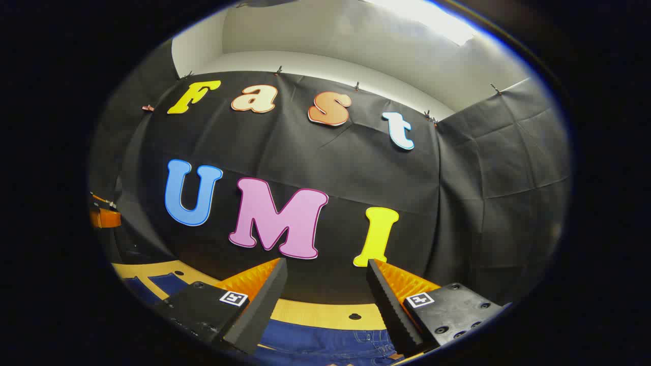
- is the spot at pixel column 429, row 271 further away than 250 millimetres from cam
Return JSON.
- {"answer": true}
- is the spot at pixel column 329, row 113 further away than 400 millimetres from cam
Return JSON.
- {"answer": true}
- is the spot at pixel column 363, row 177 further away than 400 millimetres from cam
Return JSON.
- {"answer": true}
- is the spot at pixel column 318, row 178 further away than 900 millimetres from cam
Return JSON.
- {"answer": false}
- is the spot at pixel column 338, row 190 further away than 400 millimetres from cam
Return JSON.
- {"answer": true}
